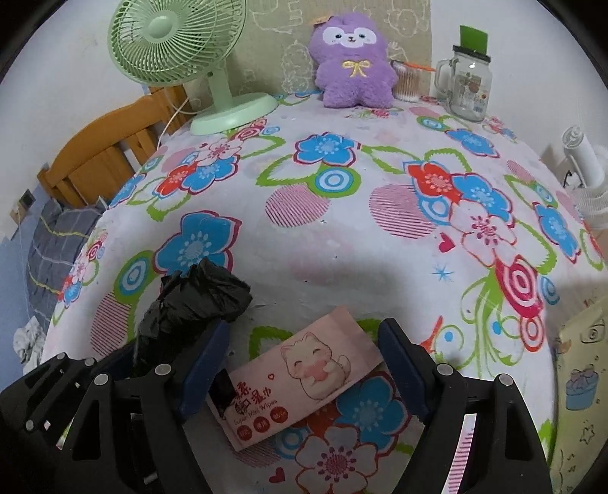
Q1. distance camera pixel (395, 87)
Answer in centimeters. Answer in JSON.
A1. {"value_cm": 32.6}

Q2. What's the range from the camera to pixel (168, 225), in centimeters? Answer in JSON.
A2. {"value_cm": 19.9}

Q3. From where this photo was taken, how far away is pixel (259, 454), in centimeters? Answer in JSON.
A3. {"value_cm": 8.9}

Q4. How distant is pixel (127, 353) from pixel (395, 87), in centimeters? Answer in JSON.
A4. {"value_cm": 52.2}

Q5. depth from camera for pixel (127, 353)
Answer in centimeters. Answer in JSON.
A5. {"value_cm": 9.7}

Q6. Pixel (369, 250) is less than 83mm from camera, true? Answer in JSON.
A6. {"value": false}

